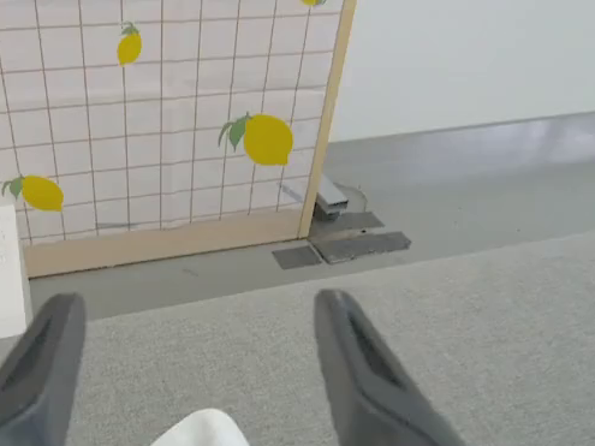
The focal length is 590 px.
closer one (point (x=524, y=189), point (x=3, y=99)): Point (x=3, y=99).
point (x=587, y=28) depth estimate: 4 feet.
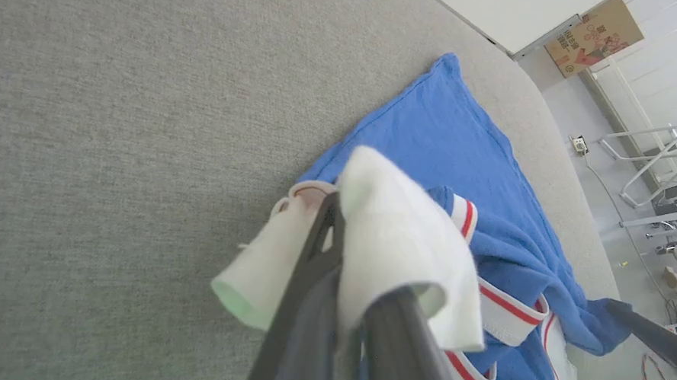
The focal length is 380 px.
closer one (point (x=332, y=331), point (x=586, y=176)): Point (x=332, y=331).
point (x=650, y=241) depth estimate: 9 feet.
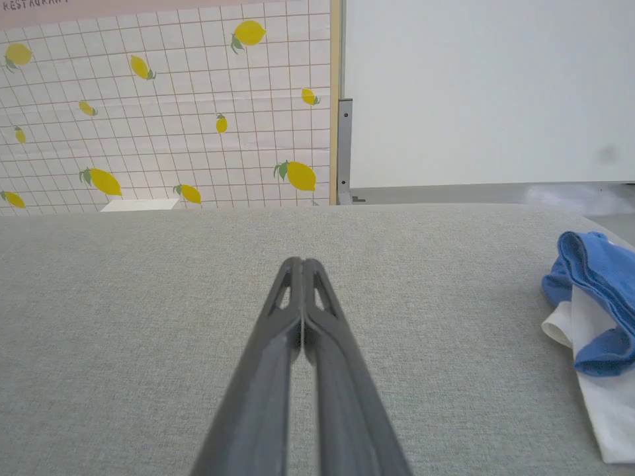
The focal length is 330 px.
closer one (point (x=296, y=231), point (x=475, y=371)): Point (x=475, y=371).
point (x=344, y=82) depth estimate: 3 feet.
